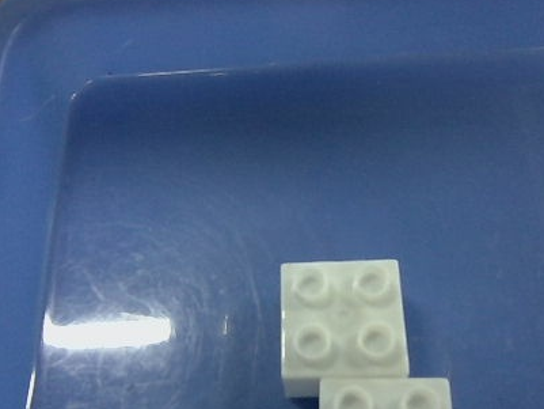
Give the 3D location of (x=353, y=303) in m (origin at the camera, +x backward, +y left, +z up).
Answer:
(-0.162, -0.021, -0.026)

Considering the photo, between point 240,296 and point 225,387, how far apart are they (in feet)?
0.090

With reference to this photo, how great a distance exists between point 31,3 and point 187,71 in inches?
2.17

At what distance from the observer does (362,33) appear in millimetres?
226

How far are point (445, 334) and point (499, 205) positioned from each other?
4.8 cm

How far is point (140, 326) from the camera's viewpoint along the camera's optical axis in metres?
0.185

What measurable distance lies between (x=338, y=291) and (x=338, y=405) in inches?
1.20

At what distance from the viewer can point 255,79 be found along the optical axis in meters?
0.232

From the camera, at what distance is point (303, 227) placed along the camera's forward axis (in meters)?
0.199

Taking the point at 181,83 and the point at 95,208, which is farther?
the point at 181,83

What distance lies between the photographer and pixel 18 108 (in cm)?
20.9

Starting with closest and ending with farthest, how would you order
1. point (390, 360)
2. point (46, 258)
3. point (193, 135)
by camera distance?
point (390, 360)
point (46, 258)
point (193, 135)

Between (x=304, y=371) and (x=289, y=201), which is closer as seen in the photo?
(x=304, y=371)

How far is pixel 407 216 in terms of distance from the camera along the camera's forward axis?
198mm

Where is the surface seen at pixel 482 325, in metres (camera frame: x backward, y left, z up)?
(-0.177, -0.061, -0.035)

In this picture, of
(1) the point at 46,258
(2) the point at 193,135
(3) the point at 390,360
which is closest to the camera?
(3) the point at 390,360

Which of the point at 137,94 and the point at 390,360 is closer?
the point at 390,360

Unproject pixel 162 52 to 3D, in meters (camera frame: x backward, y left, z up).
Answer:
(-0.231, 0.039, 0.054)

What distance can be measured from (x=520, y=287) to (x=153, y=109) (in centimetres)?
13.8

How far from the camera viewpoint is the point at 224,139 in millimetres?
219

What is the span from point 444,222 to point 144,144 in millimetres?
105

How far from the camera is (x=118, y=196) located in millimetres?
210

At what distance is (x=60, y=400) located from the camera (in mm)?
176
